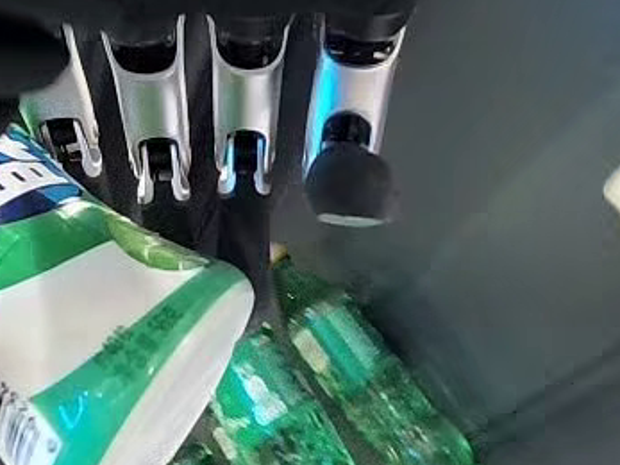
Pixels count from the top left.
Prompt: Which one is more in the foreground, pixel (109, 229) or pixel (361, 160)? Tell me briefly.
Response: Between pixel (361, 160) and pixel (109, 229), the nearer to the camera turns out to be pixel (109, 229).

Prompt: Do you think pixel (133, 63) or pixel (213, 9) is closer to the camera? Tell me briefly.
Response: The nearer to the camera, of pixel (133, 63) and pixel (213, 9), is pixel (213, 9).

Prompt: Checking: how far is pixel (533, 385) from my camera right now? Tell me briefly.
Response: Pixel (533, 385) appears at a camera distance of 47.3 centimeters.

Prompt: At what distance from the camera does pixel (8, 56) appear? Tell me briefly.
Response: The camera is separated from pixel (8, 56) by 5.1 centimeters.

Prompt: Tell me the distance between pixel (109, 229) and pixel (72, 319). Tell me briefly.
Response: A straight line from pixel (109, 229) to pixel (72, 319) would be 1.7 centimeters long.

